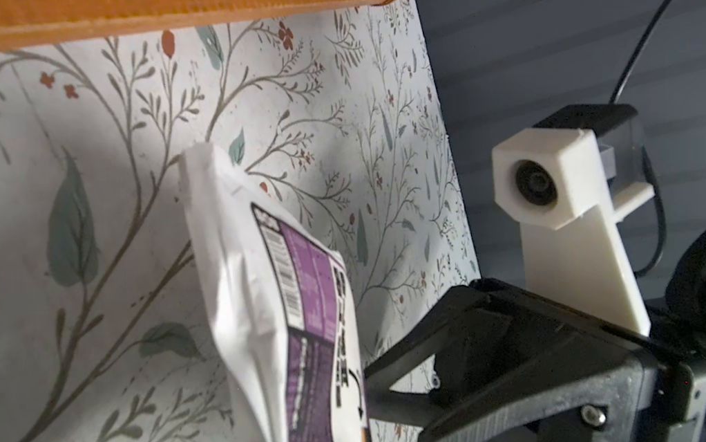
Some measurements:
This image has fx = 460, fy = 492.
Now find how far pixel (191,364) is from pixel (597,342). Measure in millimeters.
142 mm

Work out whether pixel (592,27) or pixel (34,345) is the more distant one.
Pixel (592,27)

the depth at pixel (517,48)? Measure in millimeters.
585 mm

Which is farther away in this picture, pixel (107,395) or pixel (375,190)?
Pixel (375,190)

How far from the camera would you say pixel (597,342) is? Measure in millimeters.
183 mm

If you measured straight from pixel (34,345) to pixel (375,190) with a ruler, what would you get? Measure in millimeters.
247 mm

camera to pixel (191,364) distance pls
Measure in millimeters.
141 mm

